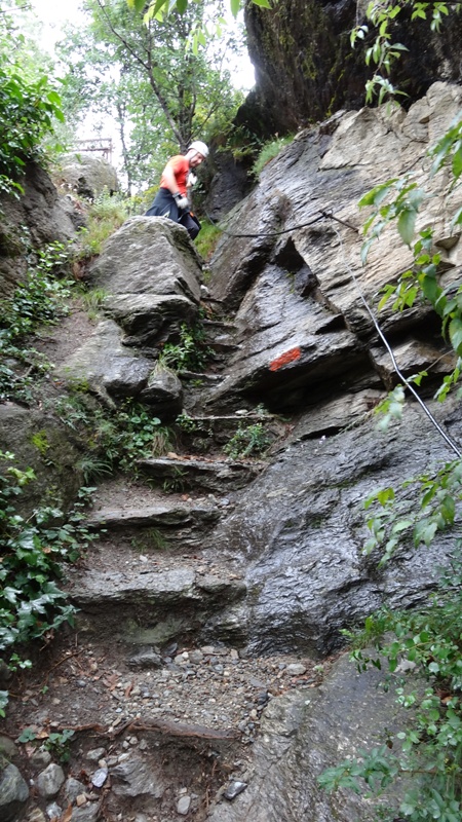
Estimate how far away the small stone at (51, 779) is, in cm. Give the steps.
Endpoints: (61, 766), (39, 795)
Actual span ≈ 18.5 cm
Apparent span = √((61 - 39)² + (795 - 766)²) = 36 px
Focal length ≈ 490 px
Depth = focal length · actual span / apparent span = 490 · 18.5 / 36 = 251.8 cm
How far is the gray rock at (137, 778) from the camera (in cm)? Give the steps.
Endpoints: (109, 775), (160, 775)
Actual span ≈ 27.2 cm
Apparent span = 160 - 109 = 51 px
Depth = focal length · actual span / apparent span = 490 · 27.2 / 51 = 261.3 cm
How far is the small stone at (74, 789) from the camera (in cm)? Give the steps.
Endpoints: (72, 777), (72, 805)
Actual span ≈ 14.3 cm
Apparent span = 805 - 777 = 28 px
Depth = focal length · actual span / apparent span = 490 · 14.3 / 28 = 250.2 cm
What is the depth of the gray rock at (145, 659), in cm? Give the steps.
Endpoints: (127, 660), (163, 660)
Actual span ≈ 24.3 cm
Apparent span = 163 - 127 = 36 px
Depth = focal length · actual span / apparent span = 490 · 24.3 / 36 = 330.8 cm
